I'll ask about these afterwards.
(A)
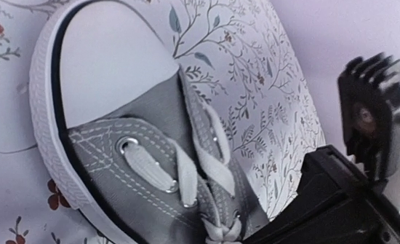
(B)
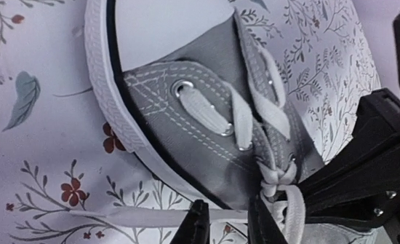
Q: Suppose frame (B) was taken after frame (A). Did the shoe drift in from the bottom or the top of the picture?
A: the bottom
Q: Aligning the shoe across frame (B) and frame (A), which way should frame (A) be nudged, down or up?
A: up
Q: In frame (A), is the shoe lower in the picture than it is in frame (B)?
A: yes
